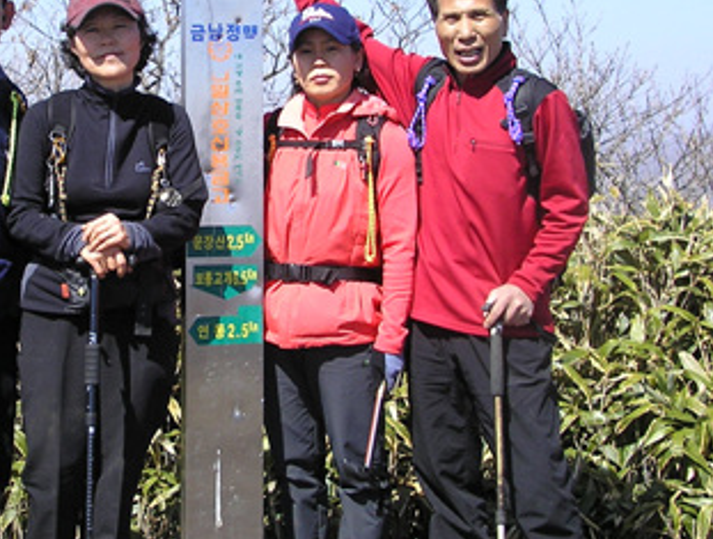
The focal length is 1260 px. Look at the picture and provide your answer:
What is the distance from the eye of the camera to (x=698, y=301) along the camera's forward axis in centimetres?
546

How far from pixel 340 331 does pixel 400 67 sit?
0.95 metres

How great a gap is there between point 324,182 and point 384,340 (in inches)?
22.6

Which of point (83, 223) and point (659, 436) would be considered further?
point (659, 436)

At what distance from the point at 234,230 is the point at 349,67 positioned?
0.69 metres

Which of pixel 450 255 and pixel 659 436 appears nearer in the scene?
pixel 450 255

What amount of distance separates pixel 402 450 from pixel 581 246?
1197 millimetres

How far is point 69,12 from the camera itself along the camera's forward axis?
3.99 metres

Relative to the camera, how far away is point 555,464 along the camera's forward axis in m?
4.27

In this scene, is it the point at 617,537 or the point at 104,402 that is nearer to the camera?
the point at 104,402

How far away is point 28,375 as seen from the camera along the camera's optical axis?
3.97m

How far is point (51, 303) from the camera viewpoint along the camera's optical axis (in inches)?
155

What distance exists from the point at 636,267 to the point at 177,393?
6.53ft

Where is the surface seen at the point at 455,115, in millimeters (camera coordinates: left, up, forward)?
(-325, 512, 4238)

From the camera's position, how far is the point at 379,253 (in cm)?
436

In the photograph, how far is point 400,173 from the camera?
4313mm

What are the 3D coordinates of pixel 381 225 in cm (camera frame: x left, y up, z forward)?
(-8, 15, 434)

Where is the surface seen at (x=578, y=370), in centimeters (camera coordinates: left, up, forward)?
(-90, -41, 531)

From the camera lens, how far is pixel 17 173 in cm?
389

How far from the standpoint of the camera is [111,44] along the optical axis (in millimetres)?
4000

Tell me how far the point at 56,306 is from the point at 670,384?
249cm
